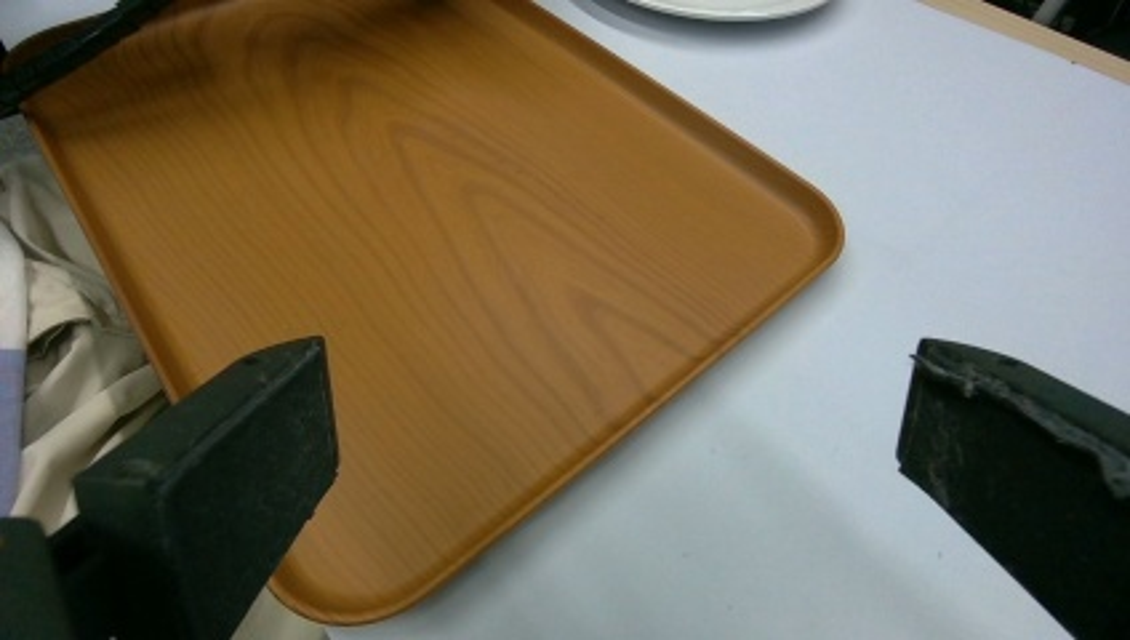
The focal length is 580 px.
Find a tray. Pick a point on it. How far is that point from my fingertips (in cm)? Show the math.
Where the fingertips would meet: pixel (609, 353), depth ≈ 11.2 cm
Tray: pixel (393, 177), depth ≈ 27.8 cm
Forward = object depth − fingertip depth = 27.8 − 11.2 = 16.6 cm
Right of the fingertips ≈ -9.1 cm
Down from the fingertips ≈ -7.5 cm
Total distance = √(forward² + right² + down²) = √(16.6² + (-9.1)² + (-7.5)²) = 20.4 cm
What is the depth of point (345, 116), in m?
0.303
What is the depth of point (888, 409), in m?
0.218
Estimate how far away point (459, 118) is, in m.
0.305
